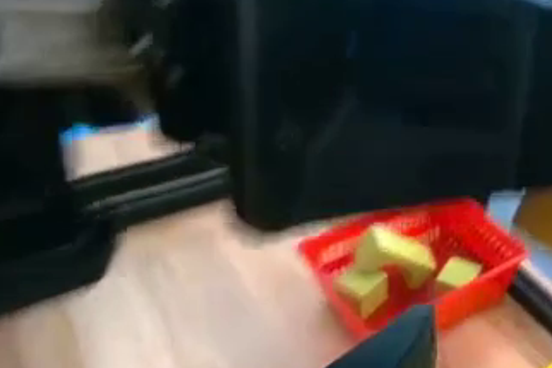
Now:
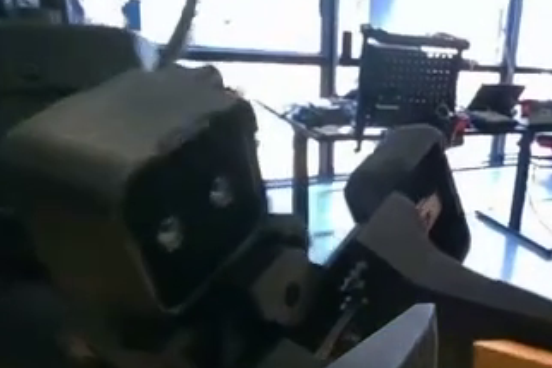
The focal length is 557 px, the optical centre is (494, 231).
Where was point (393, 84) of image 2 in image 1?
out of view
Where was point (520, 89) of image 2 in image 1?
out of view
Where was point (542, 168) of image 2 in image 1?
out of view
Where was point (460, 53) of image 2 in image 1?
out of view
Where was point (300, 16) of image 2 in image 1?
out of view
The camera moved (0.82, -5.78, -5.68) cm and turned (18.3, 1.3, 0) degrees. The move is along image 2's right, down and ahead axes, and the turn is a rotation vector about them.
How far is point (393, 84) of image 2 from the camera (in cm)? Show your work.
In image 1: out of view, so can't triangulate
Estimated depth ≈ 230.8 cm
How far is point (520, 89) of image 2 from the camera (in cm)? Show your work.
In image 1: out of view, so can't triangulate
Estimated depth ≈ 312.3 cm
